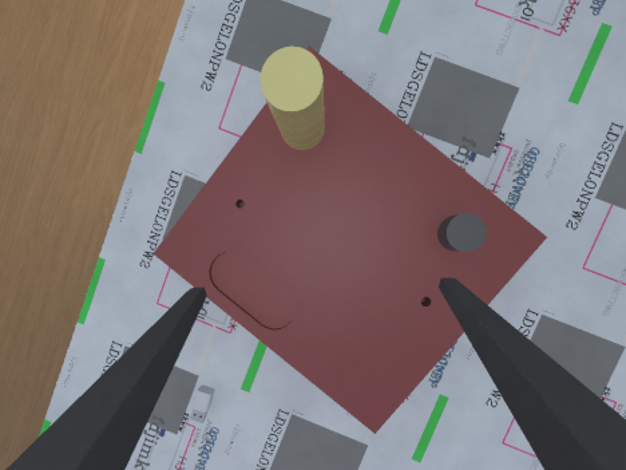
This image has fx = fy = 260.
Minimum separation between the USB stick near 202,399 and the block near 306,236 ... 3.1 inches
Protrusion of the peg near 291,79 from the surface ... 2.2 inches
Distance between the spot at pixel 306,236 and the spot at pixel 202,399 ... 6.8 inches
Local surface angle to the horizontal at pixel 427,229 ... 0°
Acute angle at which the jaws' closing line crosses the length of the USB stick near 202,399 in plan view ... 70°
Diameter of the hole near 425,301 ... 0.3 inches
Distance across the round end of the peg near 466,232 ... 1.0 inches
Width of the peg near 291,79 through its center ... 1.2 inches
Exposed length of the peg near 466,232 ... 0.6 inches
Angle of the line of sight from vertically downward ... 4°
